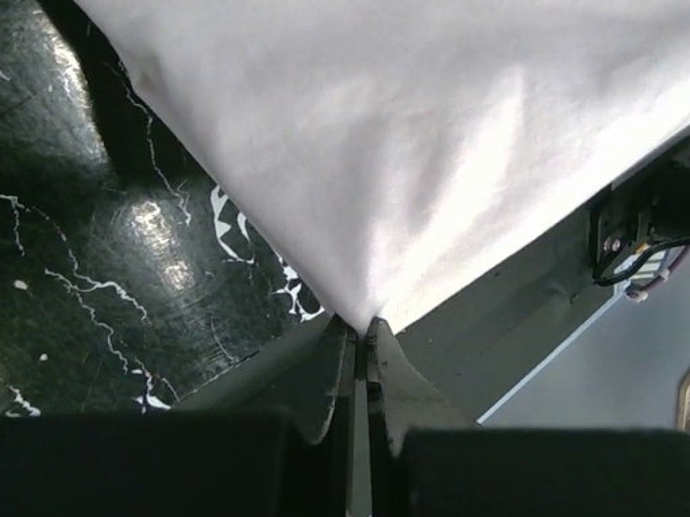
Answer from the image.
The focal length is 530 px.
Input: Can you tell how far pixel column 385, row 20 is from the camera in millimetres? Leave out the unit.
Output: 159
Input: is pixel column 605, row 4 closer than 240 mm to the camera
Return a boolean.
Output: true
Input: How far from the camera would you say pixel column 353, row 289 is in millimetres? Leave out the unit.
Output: 132
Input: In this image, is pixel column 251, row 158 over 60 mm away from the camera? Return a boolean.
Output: true
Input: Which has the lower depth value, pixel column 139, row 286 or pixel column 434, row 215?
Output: pixel column 434, row 215
